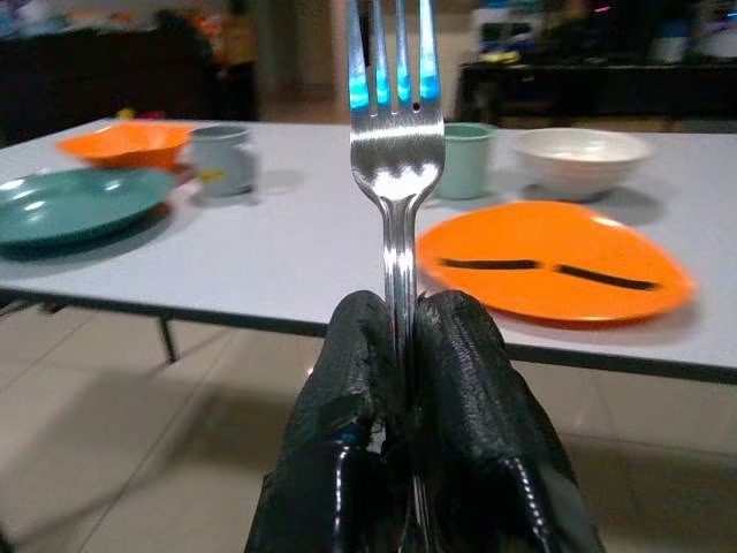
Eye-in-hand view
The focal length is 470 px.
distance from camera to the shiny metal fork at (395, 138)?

Approximately 4.6 inches

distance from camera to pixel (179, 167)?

Approximately 26.8 inches

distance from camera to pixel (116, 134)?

Approximately 28.1 inches

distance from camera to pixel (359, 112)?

Approximately 4.6 inches

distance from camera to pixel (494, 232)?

Approximately 18.3 inches

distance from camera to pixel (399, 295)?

Approximately 3.8 inches

